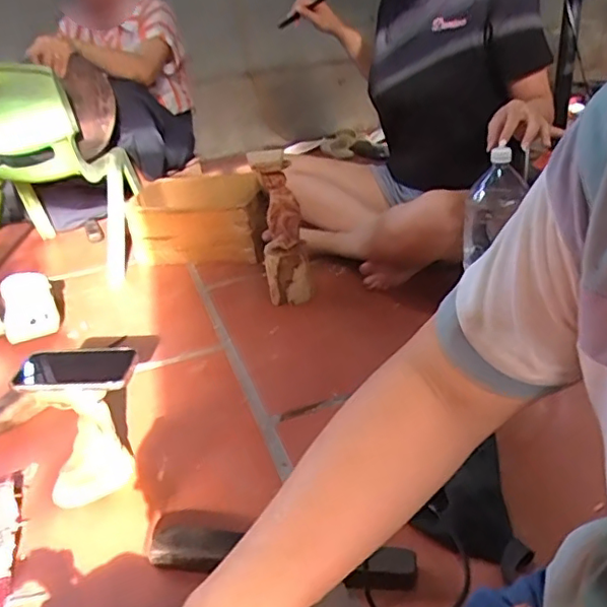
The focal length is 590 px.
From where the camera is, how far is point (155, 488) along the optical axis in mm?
778

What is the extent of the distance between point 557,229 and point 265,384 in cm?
74.0

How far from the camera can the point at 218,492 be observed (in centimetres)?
77.5

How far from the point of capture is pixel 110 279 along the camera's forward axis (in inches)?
53.29

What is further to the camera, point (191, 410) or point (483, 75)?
point (483, 75)

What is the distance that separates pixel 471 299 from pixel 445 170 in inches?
37.19

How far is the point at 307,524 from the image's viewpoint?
0.320 metres

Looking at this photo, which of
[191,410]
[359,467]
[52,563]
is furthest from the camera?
[191,410]

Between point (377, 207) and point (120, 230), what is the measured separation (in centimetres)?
72.3

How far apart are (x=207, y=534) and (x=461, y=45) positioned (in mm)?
914

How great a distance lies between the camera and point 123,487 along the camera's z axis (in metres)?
0.800

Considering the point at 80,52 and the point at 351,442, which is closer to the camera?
the point at 351,442

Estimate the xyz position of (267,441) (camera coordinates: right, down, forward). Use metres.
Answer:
(-0.053, 0.204, 0.871)

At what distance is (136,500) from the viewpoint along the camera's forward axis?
0.772 metres

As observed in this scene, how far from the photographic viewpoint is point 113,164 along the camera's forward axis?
4.553ft

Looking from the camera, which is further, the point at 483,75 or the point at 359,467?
the point at 483,75

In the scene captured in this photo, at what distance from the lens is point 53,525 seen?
2.429 feet

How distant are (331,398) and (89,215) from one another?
1052mm

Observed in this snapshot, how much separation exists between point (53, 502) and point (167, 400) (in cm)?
22.9

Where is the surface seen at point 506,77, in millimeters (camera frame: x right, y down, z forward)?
(396, -441, 1148)

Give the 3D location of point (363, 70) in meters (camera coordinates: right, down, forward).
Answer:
(0.159, -0.613, 1.545)

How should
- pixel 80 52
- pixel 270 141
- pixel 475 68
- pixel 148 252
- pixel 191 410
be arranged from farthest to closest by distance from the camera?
pixel 270 141
pixel 148 252
pixel 80 52
pixel 475 68
pixel 191 410

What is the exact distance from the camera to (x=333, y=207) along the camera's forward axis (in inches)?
53.19
